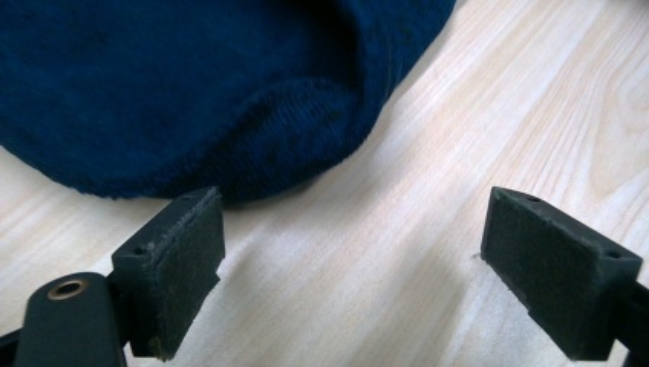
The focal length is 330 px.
(1) Where along the depth axis is the spot at pixel (150, 158), counting from the camera in inches?
Solution: 4.9 inches
(2) Which would the camera see as farther away: the spot at pixel (95, 75) or the spot at pixel (293, 224)?
Solution: The spot at pixel (95, 75)
(3) Guess how far the spot at pixel (81, 129) is from the lens. Measure in inches.
Solution: 5.1 inches
